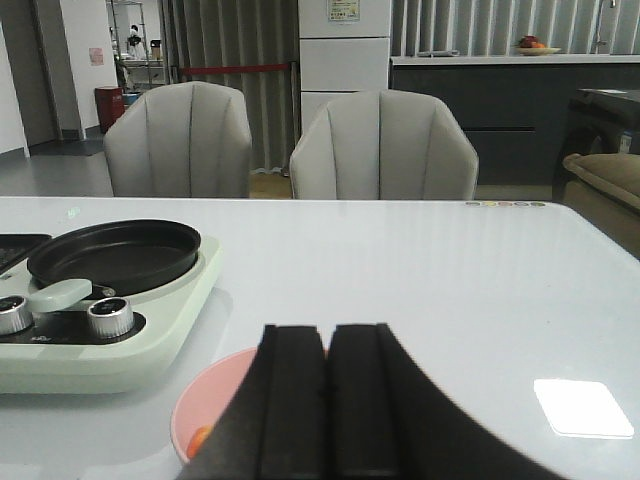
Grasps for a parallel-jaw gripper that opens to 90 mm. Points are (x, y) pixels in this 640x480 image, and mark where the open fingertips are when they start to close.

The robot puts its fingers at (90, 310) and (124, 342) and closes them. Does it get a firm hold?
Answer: Yes

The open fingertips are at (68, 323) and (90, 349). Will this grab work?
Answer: No

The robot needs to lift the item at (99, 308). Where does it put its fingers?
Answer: [[74, 331], [147, 315]]

